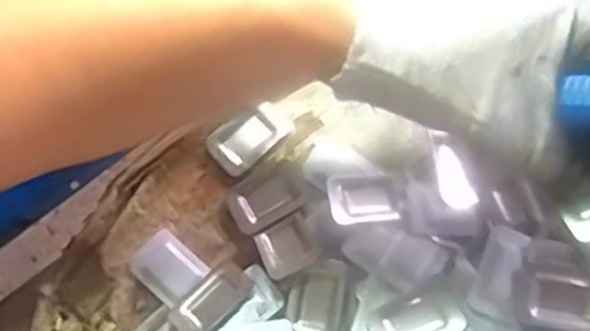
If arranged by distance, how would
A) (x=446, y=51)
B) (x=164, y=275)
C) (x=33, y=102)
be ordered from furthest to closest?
(x=164, y=275) > (x=33, y=102) > (x=446, y=51)

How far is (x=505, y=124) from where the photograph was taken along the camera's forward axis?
25.3cm

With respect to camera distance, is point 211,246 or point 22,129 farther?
point 211,246

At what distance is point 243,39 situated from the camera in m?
0.263

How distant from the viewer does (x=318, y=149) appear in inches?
14.91

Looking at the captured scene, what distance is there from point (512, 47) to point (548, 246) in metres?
0.117

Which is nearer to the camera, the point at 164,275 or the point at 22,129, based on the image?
the point at 22,129

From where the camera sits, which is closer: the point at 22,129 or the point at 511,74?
the point at 511,74

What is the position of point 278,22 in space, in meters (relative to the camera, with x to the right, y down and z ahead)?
(-0.006, -0.050, 0.257)

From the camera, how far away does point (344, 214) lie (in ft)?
1.174

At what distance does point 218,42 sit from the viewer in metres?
0.265

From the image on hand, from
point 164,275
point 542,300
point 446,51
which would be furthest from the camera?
point 164,275

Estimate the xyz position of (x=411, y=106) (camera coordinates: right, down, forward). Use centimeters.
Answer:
(4.1, -2.1, 25.8)

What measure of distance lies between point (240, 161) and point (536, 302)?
15.8cm

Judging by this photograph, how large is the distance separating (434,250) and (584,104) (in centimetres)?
12.0

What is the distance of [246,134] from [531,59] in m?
0.167

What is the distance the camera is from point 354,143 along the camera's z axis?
379mm

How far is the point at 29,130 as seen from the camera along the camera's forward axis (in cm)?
29.6

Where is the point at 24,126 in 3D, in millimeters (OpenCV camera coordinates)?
(-106, -15, 293)

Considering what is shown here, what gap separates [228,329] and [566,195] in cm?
16.5

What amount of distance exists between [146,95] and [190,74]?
22mm

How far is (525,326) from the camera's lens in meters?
0.316

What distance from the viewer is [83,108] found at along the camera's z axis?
0.290 metres
